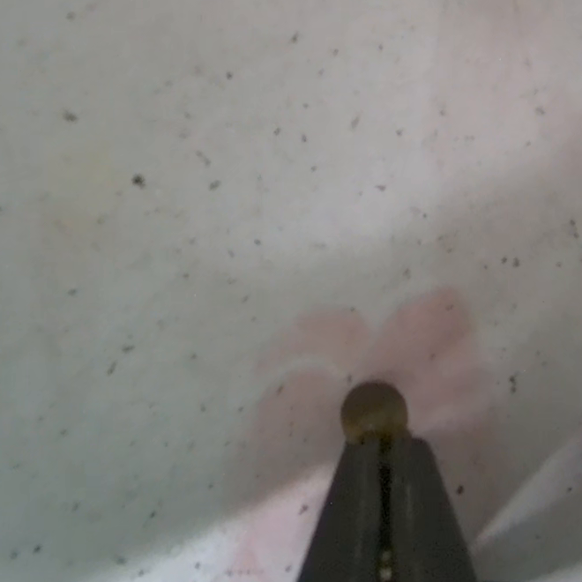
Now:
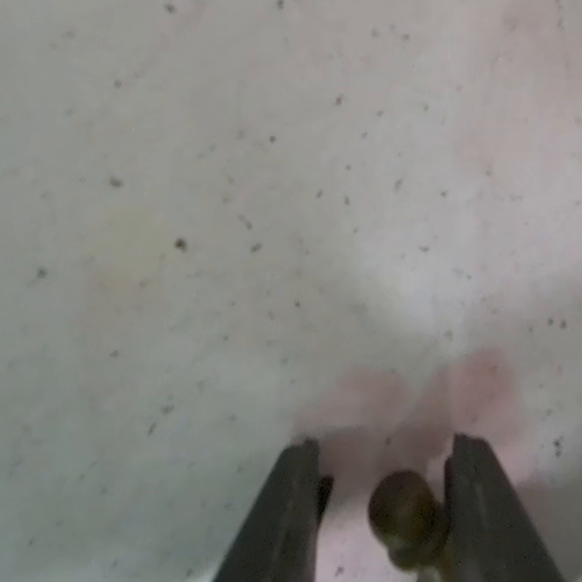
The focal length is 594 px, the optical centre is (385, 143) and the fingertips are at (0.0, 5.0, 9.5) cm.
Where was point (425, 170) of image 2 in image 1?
[381, 109]
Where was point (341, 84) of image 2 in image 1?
[297, 21]
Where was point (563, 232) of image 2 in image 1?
[514, 172]
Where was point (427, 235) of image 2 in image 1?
[383, 173]
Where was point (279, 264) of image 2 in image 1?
[239, 201]
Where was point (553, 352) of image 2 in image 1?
[507, 290]
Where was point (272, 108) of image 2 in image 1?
[227, 45]
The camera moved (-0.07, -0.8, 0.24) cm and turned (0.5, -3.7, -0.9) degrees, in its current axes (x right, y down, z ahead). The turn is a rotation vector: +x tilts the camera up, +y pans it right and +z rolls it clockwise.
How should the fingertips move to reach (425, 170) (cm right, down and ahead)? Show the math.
In image 1: (381, 109)
Lens distortion: small, but non-square pixels can throw off triangulation
Depth ≈ 9.2 cm
Right of the camera = (x - centre x) × depth / focal length = (425 - 385) × 9.2 / 594 = 0.6 cm
Down from the camera = (y - centre y) × depth / focal length = (170 - 143) × 9.2 / 594 = 0.4 cm
Offset = (right, down, depth) - fingertips = (0.6, 0.4, 9.2) - (0.0, 5.0, 9.5) = (0.6, -4.6, -0.3) cm
Is that point where the fingertips would close? no
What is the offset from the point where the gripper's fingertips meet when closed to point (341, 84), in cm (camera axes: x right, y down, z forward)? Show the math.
In image 1: (297, 21)
Lens distortion: small, but non-square pixels can throw off triangulation
Depth ≈ 8.5 cm
Right of the camera = (x - centre x) × depth / focal length = (341 - 385) × 8.5 / 594 = -0.6 cm
Down from the camera = (y - centre y) × depth / focal length = (84 - 143) × 8.5 / 594 = -0.8 cm
Offset = (right, down, depth) - fingertips = (-0.6, -0.8, 8.5) - (0.0, 5.0, 9.5) = (-0.6, -5.8, -1.0) cm
Is that point where the fingertips would close? no
